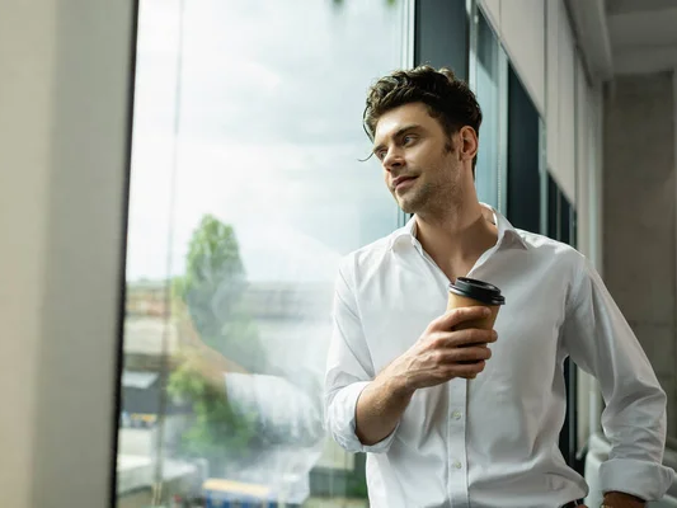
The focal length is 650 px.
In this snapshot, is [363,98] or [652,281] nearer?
[363,98]

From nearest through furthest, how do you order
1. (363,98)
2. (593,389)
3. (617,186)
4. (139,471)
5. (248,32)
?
(139,471), (248,32), (363,98), (593,389), (617,186)

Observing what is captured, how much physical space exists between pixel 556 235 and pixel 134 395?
2767mm

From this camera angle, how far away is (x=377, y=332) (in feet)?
4.43

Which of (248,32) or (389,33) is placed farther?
(389,33)

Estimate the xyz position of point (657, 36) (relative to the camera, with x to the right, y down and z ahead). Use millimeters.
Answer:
(1344, -919, 2776)

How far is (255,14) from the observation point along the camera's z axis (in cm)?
137

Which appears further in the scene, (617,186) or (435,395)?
(617,186)

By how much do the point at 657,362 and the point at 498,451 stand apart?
1.69m

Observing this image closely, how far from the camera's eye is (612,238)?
278 cm

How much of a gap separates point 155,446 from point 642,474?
0.99 metres

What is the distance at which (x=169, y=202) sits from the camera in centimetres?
102

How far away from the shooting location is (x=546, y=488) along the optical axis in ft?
4.19

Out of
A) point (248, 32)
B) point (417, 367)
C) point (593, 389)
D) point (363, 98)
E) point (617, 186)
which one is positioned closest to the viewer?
point (417, 367)

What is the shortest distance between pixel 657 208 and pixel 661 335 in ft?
1.71

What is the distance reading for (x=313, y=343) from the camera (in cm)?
166

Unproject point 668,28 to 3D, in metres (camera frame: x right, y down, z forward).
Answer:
(1.39, -0.95, 2.77)

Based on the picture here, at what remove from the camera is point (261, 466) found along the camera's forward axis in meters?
1.37

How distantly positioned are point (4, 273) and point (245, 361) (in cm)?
67

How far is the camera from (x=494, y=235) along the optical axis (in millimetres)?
1467

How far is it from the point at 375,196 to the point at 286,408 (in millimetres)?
798

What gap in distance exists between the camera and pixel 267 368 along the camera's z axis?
4.59 feet

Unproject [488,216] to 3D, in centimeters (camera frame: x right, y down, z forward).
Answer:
(35, -9, 152)
